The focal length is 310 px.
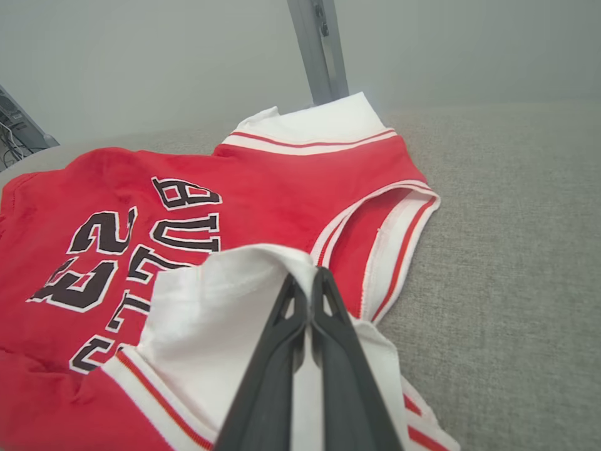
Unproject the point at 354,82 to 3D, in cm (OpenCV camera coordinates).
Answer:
(9.8, -25.7, 57.5)

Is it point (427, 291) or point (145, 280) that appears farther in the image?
point (145, 280)

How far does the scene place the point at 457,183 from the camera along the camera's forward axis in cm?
19.8

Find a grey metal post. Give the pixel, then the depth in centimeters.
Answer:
[320, 49], 55.2 centimeters

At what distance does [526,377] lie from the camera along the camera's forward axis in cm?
11.5

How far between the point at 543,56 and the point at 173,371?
0.585 metres

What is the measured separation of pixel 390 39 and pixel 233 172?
40.5 centimetres

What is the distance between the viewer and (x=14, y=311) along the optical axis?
207 mm

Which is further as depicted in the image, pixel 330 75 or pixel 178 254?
pixel 330 75

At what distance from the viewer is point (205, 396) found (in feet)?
0.417

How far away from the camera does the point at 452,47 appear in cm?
47.4

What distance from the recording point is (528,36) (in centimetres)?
42.7

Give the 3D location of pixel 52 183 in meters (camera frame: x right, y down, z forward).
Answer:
(-0.264, -0.044, 0.329)

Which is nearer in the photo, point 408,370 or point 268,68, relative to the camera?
point 408,370

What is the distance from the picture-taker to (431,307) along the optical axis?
0.471 feet

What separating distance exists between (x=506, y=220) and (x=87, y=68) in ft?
3.049

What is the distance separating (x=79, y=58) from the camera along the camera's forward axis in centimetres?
73.7

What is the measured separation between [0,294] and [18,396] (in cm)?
13.4
